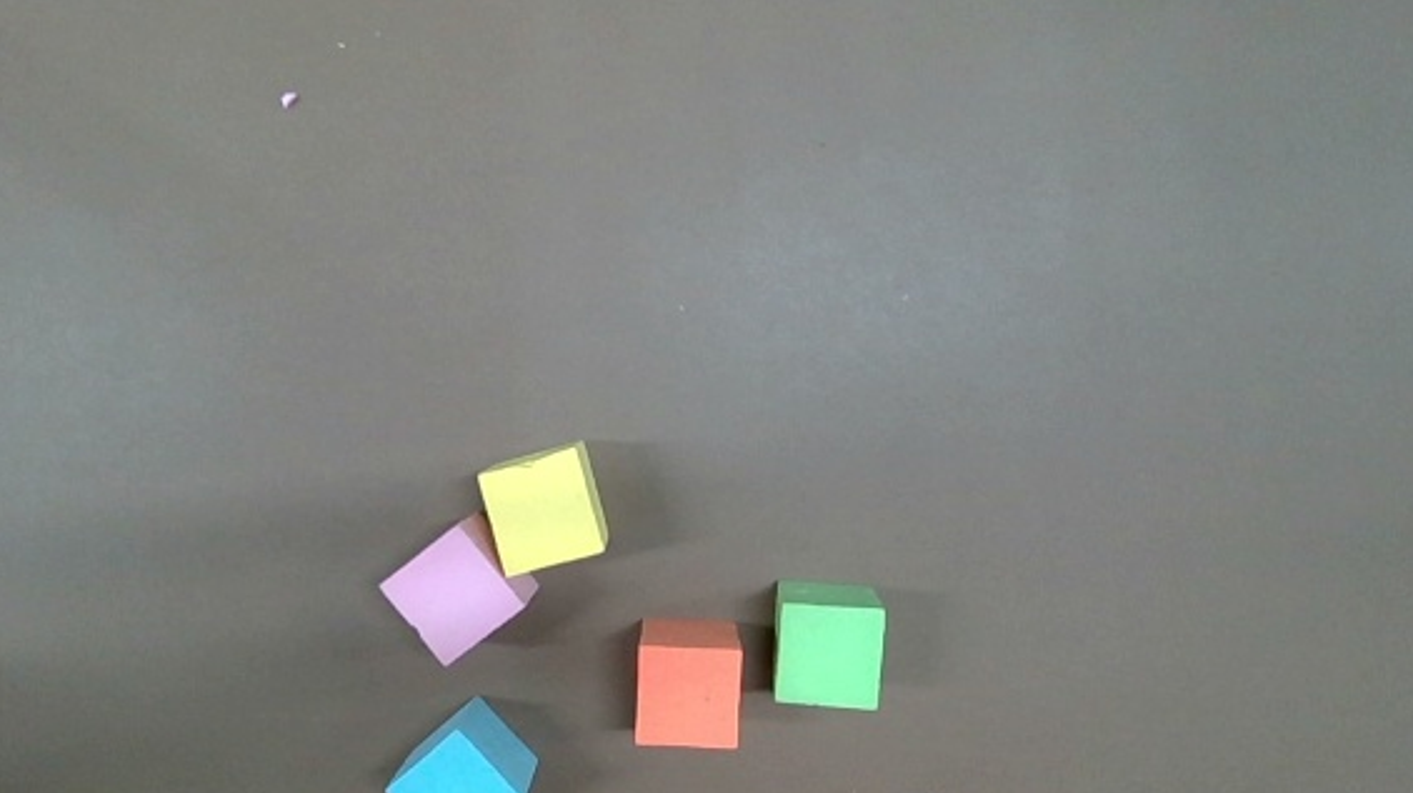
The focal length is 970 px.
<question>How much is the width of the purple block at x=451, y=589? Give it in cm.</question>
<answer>6.3</answer>
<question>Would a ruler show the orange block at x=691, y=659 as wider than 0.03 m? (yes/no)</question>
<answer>yes</answer>
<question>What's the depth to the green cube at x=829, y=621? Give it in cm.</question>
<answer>55.7</answer>
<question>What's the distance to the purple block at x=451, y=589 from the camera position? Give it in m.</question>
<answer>0.554</answer>
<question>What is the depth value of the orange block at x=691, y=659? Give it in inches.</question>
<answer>21.9</answer>
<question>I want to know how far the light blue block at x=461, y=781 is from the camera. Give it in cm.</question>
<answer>56.3</answer>
